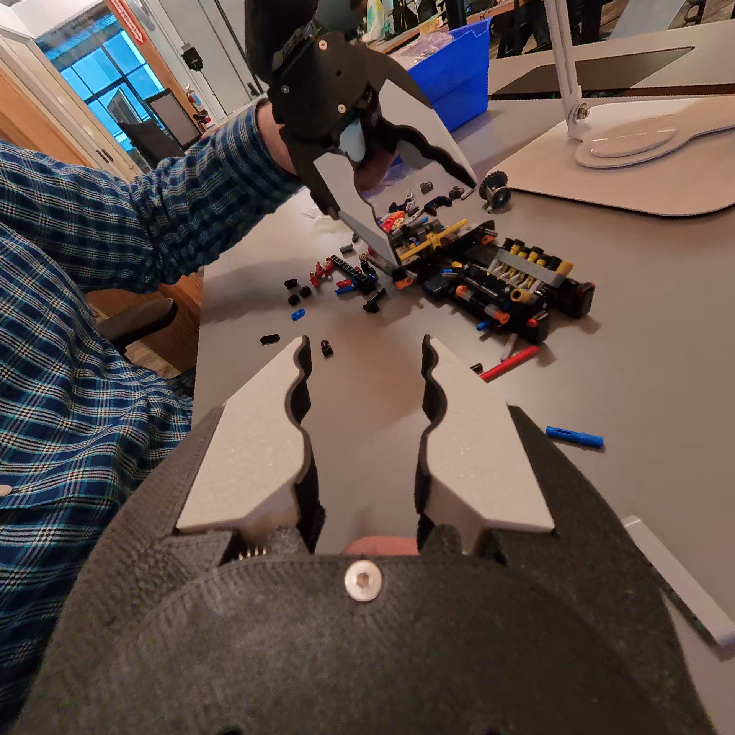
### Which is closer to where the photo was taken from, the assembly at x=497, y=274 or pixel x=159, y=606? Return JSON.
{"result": "pixel x=159, y=606"}

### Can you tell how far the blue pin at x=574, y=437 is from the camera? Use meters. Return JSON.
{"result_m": 0.152}

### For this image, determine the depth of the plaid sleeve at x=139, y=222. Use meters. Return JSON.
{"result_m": 0.365}

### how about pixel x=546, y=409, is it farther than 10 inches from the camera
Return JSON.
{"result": false}

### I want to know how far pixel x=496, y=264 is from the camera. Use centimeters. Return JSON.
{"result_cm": 22.6}

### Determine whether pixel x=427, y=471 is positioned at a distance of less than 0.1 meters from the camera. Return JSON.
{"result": true}

